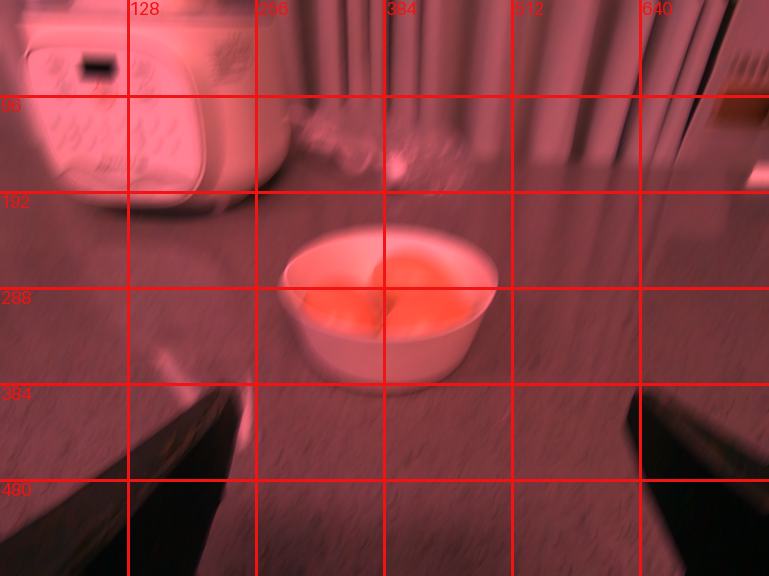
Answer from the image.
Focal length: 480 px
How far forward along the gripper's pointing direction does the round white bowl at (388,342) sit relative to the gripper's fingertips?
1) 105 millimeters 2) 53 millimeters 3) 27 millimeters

1

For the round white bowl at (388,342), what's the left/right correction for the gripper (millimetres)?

Left 7 millimeters

